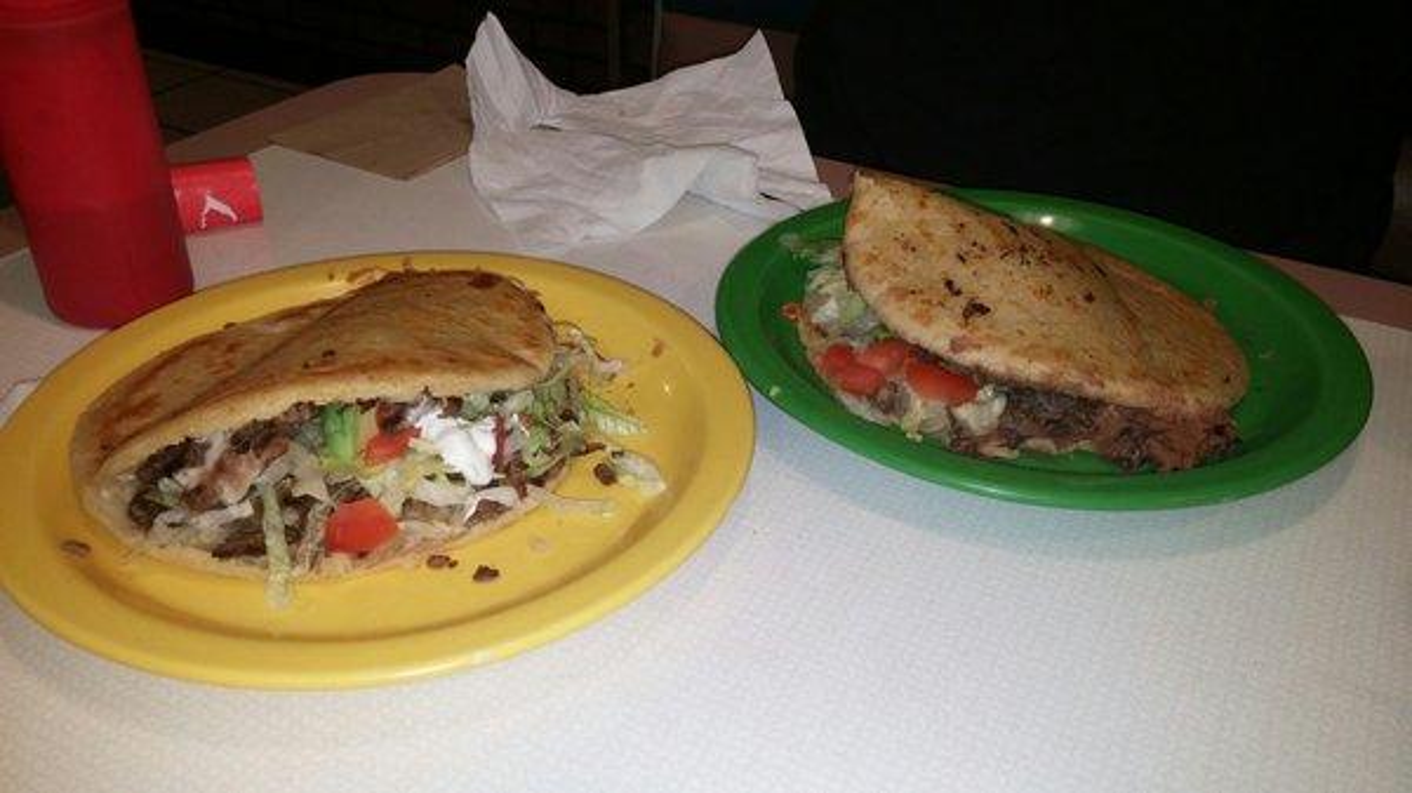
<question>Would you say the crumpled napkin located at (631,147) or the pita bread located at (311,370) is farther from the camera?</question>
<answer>crumpled napkin</answer>
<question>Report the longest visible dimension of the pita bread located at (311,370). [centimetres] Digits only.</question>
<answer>16.4</answer>
